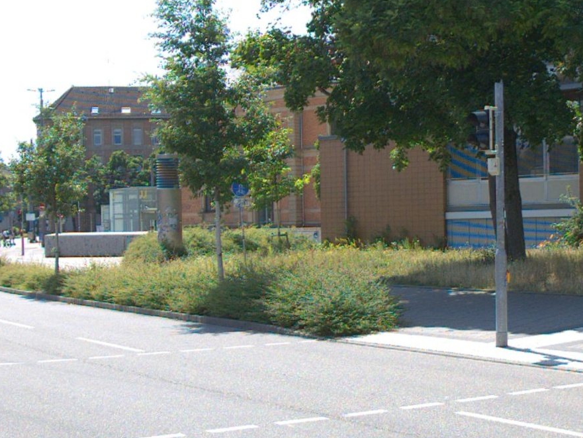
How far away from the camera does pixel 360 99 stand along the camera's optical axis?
27.6 m

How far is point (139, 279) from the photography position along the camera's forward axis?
79.4ft

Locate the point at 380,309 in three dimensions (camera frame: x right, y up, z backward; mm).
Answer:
(1493, -1427, -17725)

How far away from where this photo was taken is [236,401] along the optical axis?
1059 centimetres

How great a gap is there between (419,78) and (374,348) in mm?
10015

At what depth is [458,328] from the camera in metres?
17.2

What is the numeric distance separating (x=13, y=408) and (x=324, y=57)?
18976mm

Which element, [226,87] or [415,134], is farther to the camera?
[415,134]

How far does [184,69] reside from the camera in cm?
2154

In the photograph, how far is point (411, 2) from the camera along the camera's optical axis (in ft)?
66.8

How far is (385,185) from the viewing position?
43242 mm

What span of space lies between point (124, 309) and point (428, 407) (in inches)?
601

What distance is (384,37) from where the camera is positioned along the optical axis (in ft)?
67.3

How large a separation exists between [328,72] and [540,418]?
692 inches

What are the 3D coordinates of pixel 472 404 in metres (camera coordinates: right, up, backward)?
(1.70, -1.67, -9.97)

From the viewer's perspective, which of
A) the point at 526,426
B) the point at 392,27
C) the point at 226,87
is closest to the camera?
the point at 526,426

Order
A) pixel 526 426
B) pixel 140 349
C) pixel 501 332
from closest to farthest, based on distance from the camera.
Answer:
pixel 526 426 → pixel 501 332 → pixel 140 349

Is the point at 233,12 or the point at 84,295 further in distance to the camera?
the point at 84,295

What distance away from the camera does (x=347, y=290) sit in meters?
17.6

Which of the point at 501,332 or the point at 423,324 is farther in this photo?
the point at 423,324

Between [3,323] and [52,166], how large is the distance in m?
11.1

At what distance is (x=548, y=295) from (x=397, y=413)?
40.9 feet

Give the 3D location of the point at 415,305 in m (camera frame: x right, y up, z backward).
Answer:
(2.48, -1.65, -21.28)
